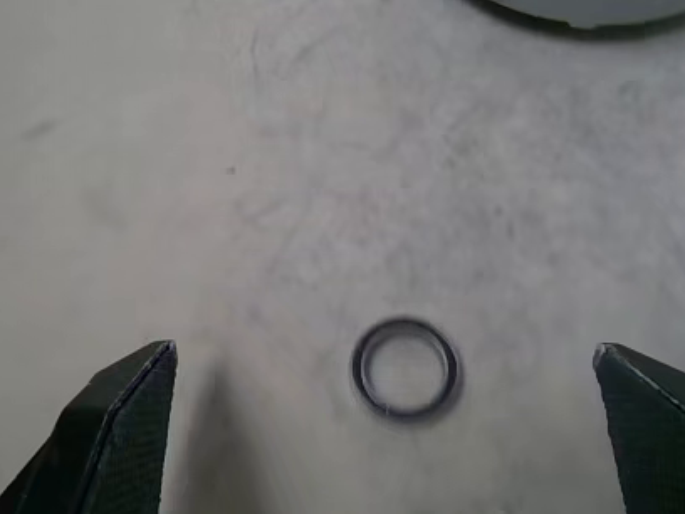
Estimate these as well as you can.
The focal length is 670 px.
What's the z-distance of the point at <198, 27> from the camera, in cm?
15.1
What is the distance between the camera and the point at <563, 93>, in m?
0.142
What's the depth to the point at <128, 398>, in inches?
3.2
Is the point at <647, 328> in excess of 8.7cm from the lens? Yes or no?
Yes.
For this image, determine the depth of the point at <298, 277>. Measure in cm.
12.5
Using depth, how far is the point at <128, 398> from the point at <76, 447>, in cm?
1.0
